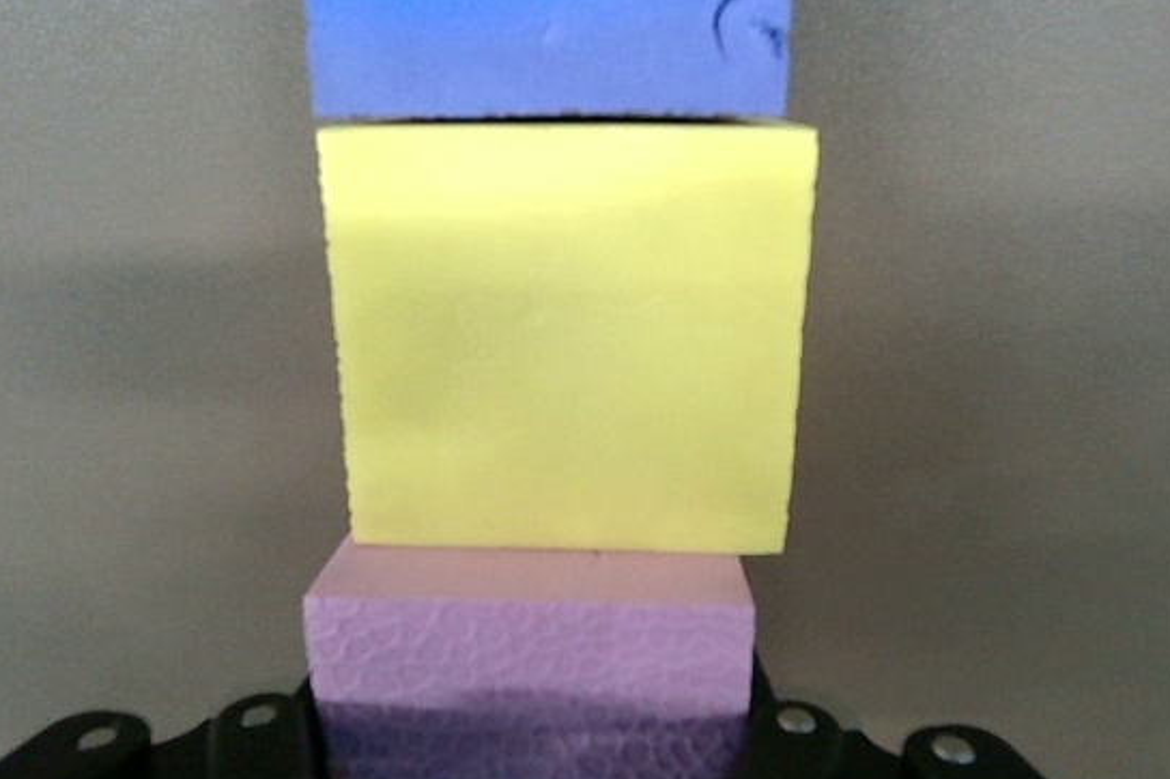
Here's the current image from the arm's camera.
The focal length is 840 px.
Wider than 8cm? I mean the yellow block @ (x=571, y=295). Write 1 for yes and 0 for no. 0
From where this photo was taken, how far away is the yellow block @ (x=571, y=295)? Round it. 11cm
